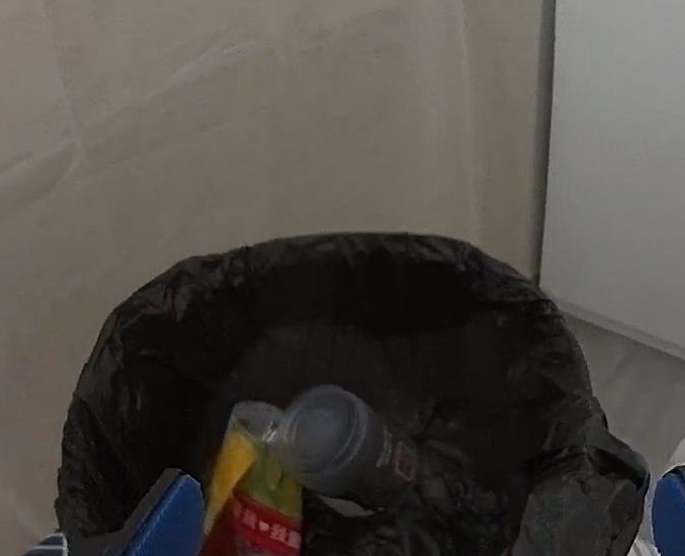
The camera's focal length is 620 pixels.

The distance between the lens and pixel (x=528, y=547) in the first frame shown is 17.7 cm.
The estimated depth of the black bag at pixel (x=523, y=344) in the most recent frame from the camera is 29.2 cm.
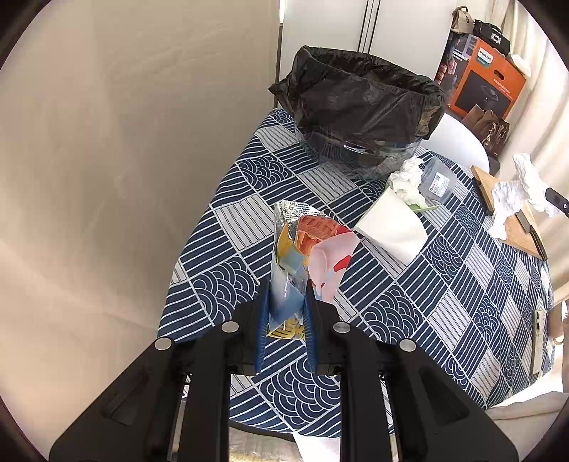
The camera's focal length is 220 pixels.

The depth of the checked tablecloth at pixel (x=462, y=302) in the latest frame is 24.7 cm.
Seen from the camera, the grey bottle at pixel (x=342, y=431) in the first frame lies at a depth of 34.6 cm.
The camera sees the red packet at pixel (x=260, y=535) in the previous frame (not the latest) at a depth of 35.0 cm.
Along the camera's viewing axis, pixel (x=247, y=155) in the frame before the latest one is 71.4 cm out.
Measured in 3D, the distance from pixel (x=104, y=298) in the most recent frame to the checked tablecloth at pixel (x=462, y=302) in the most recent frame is 62.5 cm.
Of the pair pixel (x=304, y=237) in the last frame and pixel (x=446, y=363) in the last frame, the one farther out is pixel (x=446, y=363) in the last frame.
